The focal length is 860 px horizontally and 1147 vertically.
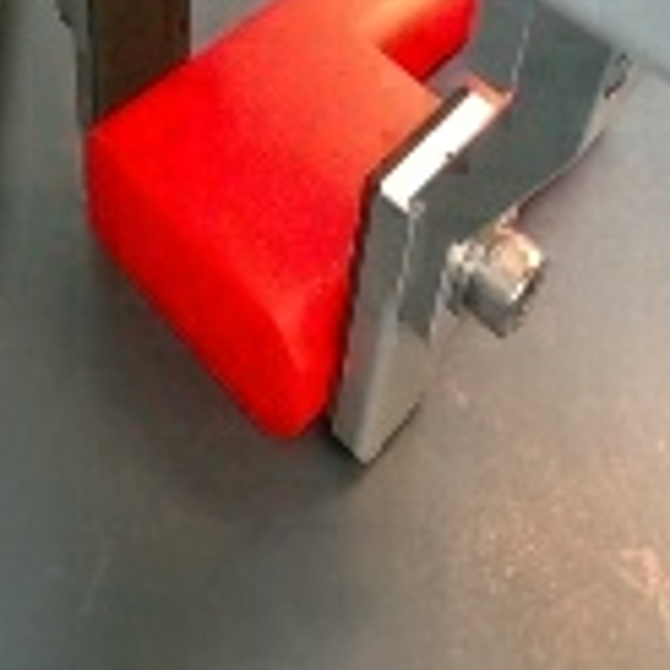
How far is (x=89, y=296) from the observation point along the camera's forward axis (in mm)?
146

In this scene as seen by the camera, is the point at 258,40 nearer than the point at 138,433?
No

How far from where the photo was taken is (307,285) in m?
0.127

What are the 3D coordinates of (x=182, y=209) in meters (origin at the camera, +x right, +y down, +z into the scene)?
(-0.024, -0.014, 0.132)

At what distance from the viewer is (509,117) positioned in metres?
0.102

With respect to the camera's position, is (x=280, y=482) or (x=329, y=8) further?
(x=329, y=8)

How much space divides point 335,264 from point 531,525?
0.146 feet

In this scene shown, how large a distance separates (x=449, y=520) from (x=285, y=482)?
2.6 centimetres

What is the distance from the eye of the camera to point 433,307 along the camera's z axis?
0.372 ft

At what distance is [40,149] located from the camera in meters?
0.163

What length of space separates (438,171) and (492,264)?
1.1cm

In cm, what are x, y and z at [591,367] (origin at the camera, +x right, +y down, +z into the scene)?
(4.4, 0.5, 15.9)

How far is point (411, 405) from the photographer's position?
0.135 m

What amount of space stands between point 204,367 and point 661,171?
0.104 meters

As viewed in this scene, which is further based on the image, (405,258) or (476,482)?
(476,482)

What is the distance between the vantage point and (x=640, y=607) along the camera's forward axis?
13.6 cm

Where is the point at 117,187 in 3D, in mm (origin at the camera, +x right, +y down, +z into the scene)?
(-35, -18, 137)

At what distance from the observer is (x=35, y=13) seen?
0.600ft

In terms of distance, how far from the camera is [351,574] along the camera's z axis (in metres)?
0.129

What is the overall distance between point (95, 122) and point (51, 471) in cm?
4.9

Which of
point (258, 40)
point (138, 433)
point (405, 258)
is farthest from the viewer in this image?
point (258, 40)

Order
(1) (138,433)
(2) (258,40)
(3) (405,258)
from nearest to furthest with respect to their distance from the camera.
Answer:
1. (3) (405,258)
2. (1) (138,433)
3. (2) (258,40)

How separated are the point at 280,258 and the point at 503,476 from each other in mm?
46
